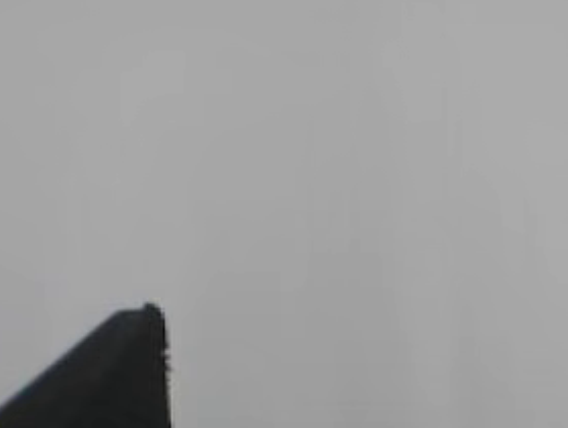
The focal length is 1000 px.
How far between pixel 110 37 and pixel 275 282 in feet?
0.417

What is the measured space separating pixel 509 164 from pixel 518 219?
24mm

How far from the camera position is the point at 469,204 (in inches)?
14.43

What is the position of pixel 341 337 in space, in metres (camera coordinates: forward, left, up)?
(0.342, -0.019, -0.041)

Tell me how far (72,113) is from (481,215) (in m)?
0.158

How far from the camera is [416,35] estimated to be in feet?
1.336

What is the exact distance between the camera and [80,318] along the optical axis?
1.145ft

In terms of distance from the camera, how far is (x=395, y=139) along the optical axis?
0.381 meters

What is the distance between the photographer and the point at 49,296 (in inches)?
13.91

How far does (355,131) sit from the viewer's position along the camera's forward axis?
0.384 metres

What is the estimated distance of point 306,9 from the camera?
0.415 meters

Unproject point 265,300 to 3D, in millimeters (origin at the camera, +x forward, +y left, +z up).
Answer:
(349, 6, -29)

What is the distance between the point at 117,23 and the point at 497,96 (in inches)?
6.13

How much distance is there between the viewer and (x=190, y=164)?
0.378 metres

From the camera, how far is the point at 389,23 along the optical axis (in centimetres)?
41.1

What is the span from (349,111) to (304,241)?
0.196 feet

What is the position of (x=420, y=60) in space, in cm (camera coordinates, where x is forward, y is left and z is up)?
(40.1, -5.5, 6.3)

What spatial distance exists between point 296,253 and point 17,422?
0.261 m
